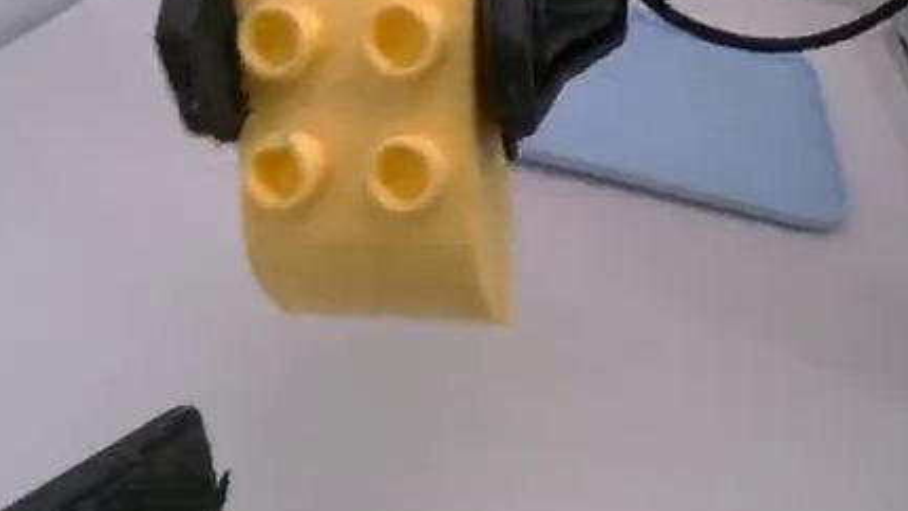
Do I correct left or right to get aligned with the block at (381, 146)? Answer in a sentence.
Compared with the jaws, the block at (381, 146) is off to the left.

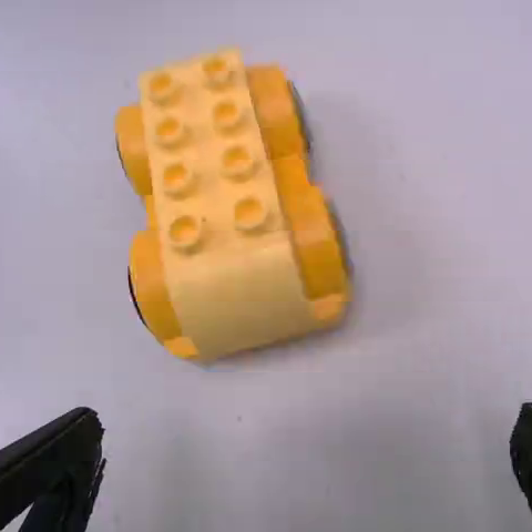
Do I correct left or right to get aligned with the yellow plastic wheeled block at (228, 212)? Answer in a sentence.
Compared with the jaws, the yellow plastic wheeled block at (228, 212) is off to the left.

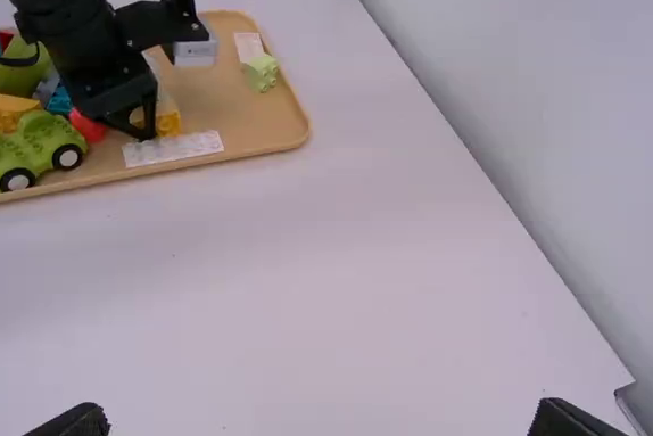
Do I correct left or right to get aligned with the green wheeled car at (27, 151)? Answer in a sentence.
Compared with the jaws, the green wheeled car at (27, 151) is off to the left.

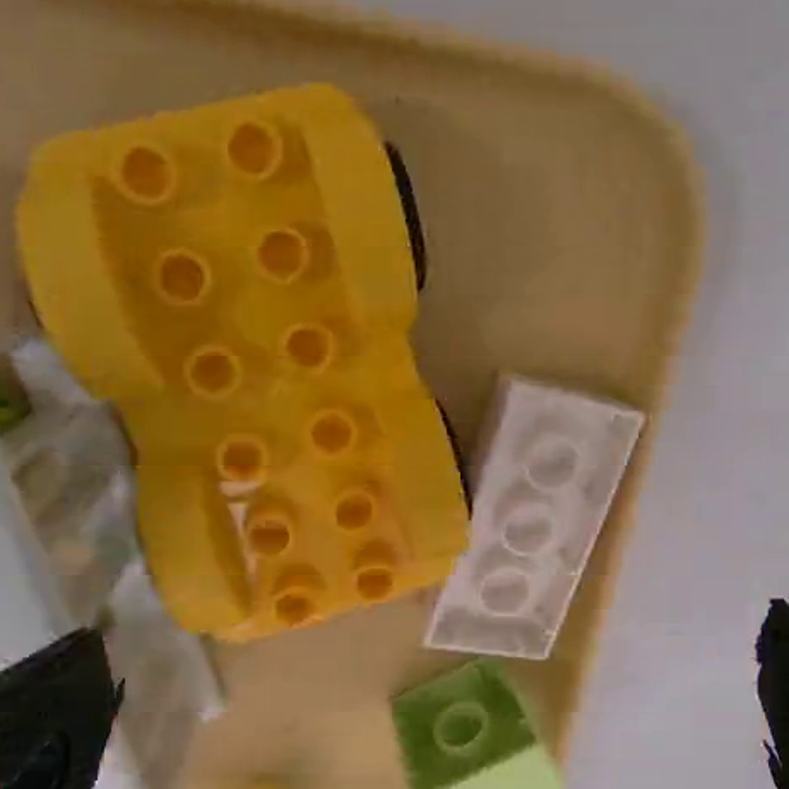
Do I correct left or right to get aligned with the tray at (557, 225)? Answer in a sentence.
Compared with the jaws, the tray at (557, 225) is off to the right.

